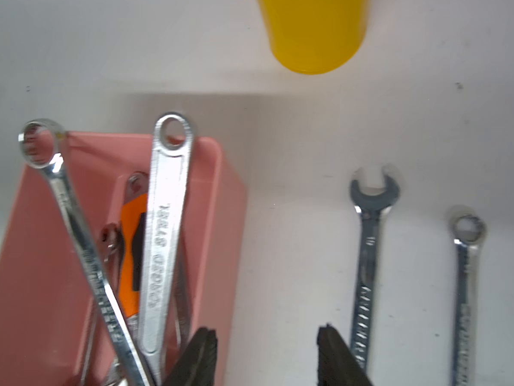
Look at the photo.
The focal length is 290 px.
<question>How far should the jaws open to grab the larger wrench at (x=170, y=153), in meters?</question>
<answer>~0.023 m</answer>
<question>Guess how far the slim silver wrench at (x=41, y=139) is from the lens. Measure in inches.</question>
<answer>~8.4 in</answer>
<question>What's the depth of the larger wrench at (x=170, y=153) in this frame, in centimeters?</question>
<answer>~18.1 cm</answer>
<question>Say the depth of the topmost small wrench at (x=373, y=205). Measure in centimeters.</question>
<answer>~22.8 cm</answer>
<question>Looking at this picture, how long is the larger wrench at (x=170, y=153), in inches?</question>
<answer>~6.8 in</answer>
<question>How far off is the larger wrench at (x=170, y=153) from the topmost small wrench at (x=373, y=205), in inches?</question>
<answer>~6.2 in</answer>
